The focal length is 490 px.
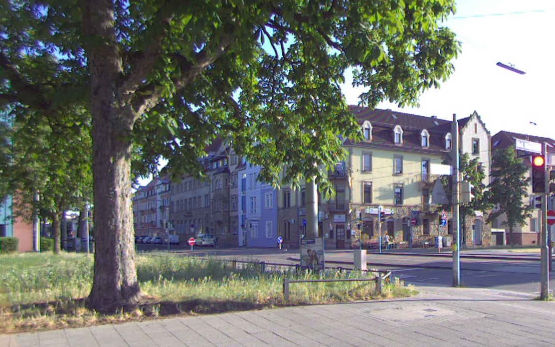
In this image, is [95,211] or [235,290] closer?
[95,211]

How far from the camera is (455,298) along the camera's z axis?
906cm

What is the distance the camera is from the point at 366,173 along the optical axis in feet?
185

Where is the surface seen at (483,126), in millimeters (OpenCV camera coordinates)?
(27963, -6297, 65235)

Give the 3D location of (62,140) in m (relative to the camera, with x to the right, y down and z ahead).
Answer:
(-5.62, -0.80, 14.00)

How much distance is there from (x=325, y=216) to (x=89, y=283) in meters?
48.8

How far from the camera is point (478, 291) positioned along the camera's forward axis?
10.7 metres

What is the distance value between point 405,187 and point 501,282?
46.0 metres

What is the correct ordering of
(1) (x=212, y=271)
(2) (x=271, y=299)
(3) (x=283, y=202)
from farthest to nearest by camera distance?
(3) (x=283, y=202) > (1) (x=212, y=271) > (2) (x=271, y=299)

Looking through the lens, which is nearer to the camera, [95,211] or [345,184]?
[95,211]

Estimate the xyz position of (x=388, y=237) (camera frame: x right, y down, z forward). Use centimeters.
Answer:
(1300, 711, 5625)

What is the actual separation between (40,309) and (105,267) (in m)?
1.02

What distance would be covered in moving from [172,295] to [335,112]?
4.67 metres

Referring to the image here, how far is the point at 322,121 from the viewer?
10865mm

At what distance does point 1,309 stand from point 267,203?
201ft

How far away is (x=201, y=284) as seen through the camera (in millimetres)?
10429

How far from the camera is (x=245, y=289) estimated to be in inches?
363

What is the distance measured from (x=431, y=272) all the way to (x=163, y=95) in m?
12.5

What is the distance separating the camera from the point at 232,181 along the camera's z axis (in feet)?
263

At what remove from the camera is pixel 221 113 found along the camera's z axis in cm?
1313

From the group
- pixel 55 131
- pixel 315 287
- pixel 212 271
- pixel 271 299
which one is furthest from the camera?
pixel 212 271

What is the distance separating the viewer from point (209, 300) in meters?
8.16
